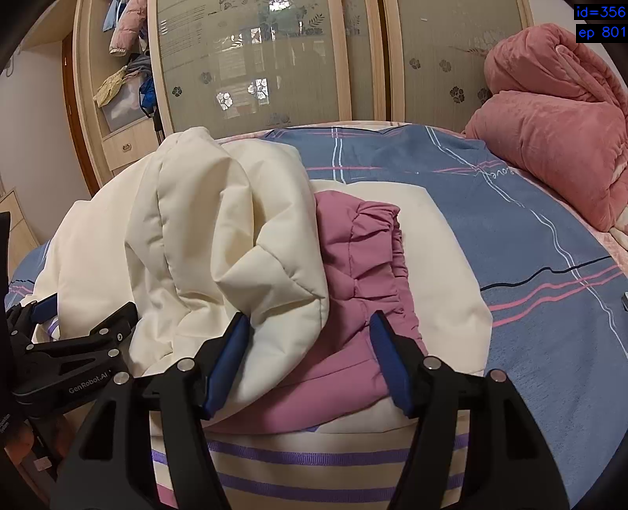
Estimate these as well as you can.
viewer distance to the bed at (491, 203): 11.8 inches
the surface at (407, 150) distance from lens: 20.2 inches
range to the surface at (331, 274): 5.0 inches
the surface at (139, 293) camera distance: 5.5 inches
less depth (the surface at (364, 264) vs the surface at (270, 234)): the surface at (270, 234)
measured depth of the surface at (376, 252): 5.1 inches
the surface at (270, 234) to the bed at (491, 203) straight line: 14.5 inches
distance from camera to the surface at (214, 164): 4.3 inches
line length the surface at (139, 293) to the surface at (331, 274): 5.3 inches
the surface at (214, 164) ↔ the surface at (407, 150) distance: 21.1 inches
